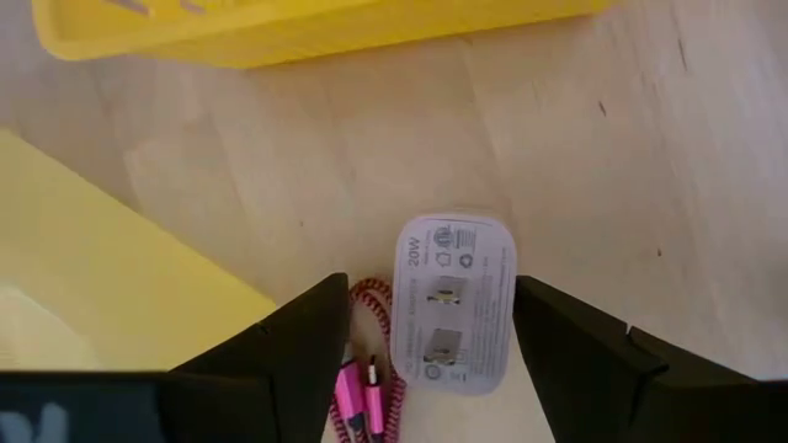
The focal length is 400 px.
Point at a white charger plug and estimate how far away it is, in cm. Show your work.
Location: (452, 305)
Edge pixels: (446, 391), (458, 215)
Span in pixels = √((458 − 446)² + (391 − 215)²) = 176 px
Physical span ≈ 4.2 cm
Depth = focal length × physical span ÷ span in pixels = 400 × 4.2 ÷ 176 = 9.5 cm
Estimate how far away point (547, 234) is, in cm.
12.6
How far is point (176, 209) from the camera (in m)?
0.164
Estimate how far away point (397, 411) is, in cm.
13.8
